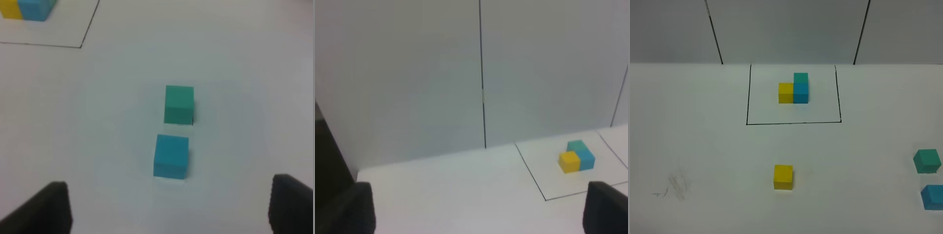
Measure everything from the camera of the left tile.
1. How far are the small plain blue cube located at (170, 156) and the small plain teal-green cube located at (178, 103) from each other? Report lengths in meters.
0.09
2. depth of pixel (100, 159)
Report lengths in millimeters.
393
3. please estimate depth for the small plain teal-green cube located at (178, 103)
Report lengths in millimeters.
410
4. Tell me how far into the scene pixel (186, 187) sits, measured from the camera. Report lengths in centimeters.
37
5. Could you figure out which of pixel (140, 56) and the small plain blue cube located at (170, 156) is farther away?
pixel (140, 56)
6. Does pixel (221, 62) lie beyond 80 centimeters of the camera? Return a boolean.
False
